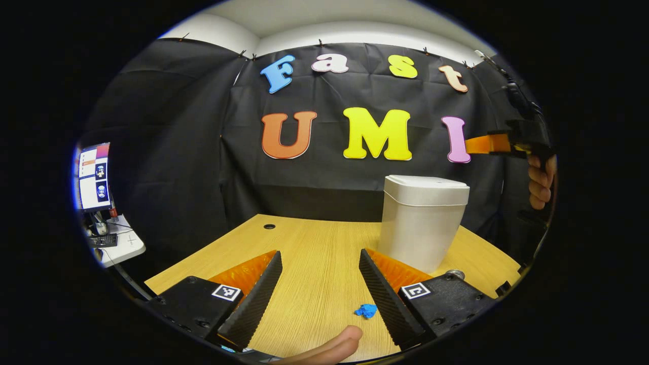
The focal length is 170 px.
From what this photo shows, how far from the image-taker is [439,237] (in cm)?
27.0

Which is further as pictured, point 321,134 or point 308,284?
point 321,134

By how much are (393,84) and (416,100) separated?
0.513ft

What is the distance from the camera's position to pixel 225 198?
72.2 centimetres

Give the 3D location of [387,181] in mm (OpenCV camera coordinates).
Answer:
(162, -12, 391)

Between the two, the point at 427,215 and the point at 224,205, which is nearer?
the point at 427,215

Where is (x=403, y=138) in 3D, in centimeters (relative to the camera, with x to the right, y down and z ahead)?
(38.0, -25.3, 67.2)

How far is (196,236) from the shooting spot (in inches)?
21.53

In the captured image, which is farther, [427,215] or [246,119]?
[246,119]

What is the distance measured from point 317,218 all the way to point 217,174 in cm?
55.8

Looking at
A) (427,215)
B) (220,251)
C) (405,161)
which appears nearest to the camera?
(427,215)

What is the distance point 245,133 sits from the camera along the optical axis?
2.318 feet

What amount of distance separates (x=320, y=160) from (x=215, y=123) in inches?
22.96

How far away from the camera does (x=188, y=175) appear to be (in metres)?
0.52

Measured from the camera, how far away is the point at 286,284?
0.31 m

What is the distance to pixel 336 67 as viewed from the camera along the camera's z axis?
26.36 inches

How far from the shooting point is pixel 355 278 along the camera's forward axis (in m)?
0.34

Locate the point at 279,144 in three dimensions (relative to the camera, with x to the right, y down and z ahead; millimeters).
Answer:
(-210, -224, 729)

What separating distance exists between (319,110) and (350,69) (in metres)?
0.36

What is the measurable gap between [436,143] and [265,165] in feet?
2.81

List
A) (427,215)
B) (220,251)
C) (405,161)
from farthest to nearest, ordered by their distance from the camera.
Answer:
(405,161)
(220,251)
(427,215)

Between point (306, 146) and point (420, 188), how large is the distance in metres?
0.56

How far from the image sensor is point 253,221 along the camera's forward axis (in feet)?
2.22
